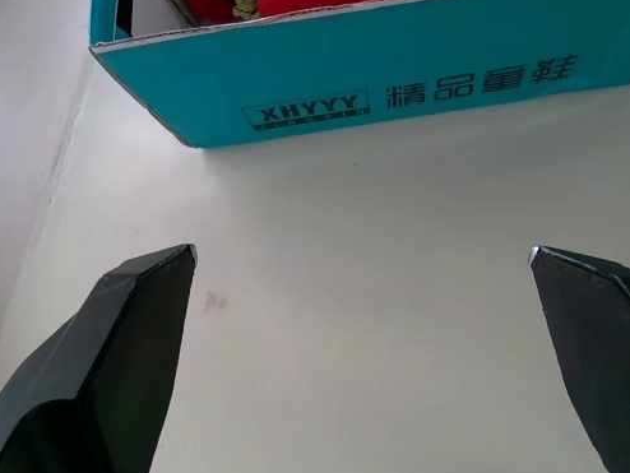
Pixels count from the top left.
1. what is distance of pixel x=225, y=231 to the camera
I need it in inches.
9.5 inches
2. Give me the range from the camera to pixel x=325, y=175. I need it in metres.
0.240 metres
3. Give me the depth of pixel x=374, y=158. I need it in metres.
0.237 metres
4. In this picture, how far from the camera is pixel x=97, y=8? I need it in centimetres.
17.5 centimetres
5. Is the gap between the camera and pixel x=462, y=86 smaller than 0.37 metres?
yes
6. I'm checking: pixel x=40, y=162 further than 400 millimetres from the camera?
no
